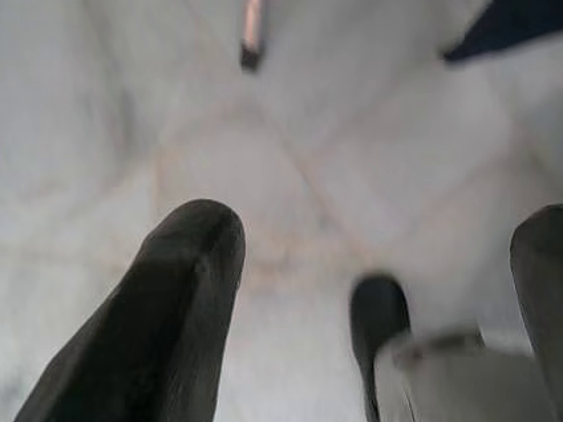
**Question:** Along the viewing direction, how far away is the spot at pixel (349, 385)? Answer in centimeters. Number only.
**Answer:** 61.9

**Question:** Find out if the spot at pixel (199, 60) is farther than 200 centimetres from the camera
Yes or no?
**Answer:** No

**Question:** How far is the spot at pixel (474, 304) located from the spot at pixel (229, 48)? Answer in centimeters. Number only.
**Answer:** 42.3

**Question:** What's the 3D distance the spot at pixel (199, 60) to the spot at pixel (460, 285)? Answer in centimeters. Number only.
**Answer:** 41.1

**Question:** Measure how far the spot at pixel (349, 385) and the spot at pixel (19, 312) are from each other. Answer in centimeters. Number only.
**Answer:** 39.4

**Question:** Tell me how far into the scene the spot at pixel (474, 304) sits, measured from the camera. Answer in centimeters. Number only.
**Answer:** 61.4

**Question:** Tell me the distance from the camera to the spot at pixel (19, 312). Answer in centimeters. Number only.
**Answer:** 65.9

**Question:** What's the range from the camera to the spot at pixel (469, 80)? Answer in centimeters. Number only.
**Answer:** 63.3

